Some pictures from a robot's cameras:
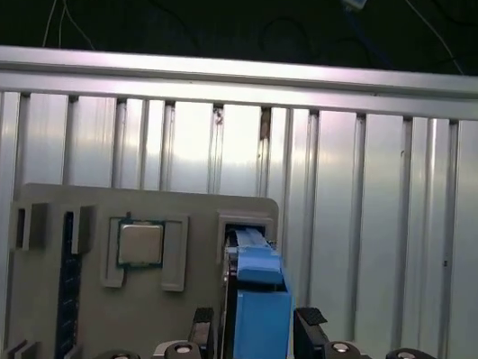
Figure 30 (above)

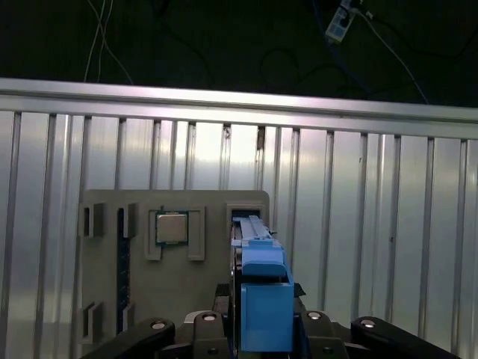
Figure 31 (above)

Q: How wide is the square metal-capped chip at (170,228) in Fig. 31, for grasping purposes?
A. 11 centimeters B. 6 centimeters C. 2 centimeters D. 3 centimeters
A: D.
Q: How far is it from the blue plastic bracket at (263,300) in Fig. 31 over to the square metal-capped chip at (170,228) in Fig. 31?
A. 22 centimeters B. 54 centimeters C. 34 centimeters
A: A.
